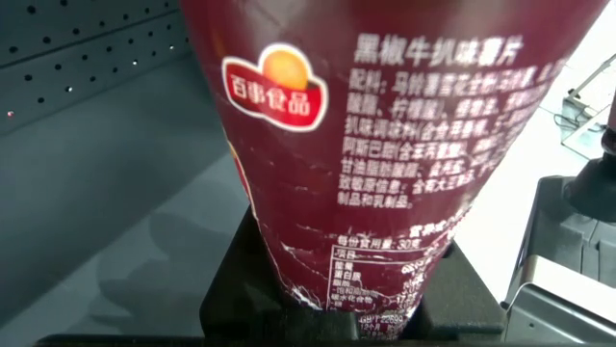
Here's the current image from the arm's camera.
Tell me the depth offset from the spot at (174, 215) to the spot at (113, 78). Use mm. Answer in JSON. -> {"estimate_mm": 74}
Compute the depth of the spot at (166, 319) in camera coordinates. Use mm. Answer in JSON. -> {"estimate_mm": 214}
Checking: how far is the spot at (103, 71) from my camera right now in mm? Answer in JSON. -> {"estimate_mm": 326}
Determine the distance from the spot at (171, 17) to the spot at (215, 128). Use mm. Answer in JSON. -> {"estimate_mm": 143}
dist the spot at (166, 319) to the spot at (113, 78) in mm? Answer in JSON. -> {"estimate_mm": 264}
Straight-line distance, the spot at (196, 263) to the spot at (174, 215) in mm? Answer in JSON. -> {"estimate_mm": 48}
